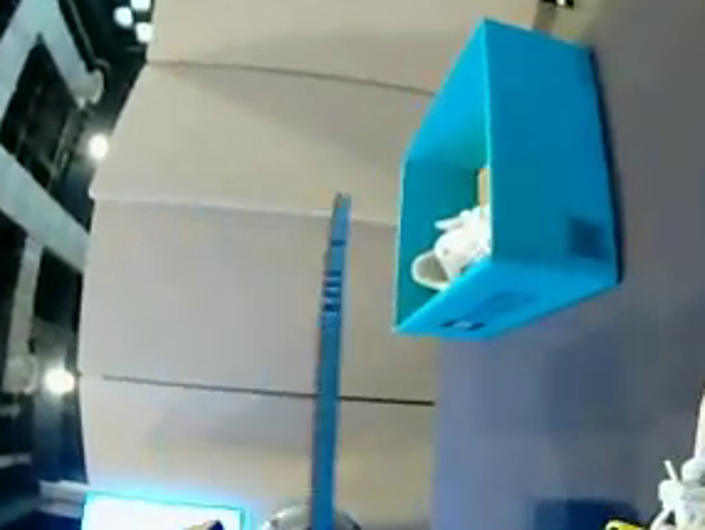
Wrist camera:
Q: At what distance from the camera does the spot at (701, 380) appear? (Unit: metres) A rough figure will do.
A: 0.33 metres
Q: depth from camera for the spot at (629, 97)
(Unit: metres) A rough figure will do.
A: 0.47 metres
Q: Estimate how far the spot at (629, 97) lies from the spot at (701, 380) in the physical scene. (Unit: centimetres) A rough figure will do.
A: 30 centimetres
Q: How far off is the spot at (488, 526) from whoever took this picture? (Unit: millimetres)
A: 664 millimetres
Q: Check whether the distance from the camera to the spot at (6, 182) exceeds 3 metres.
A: Yes
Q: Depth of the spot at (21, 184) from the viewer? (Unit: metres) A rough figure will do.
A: 5.16 metres
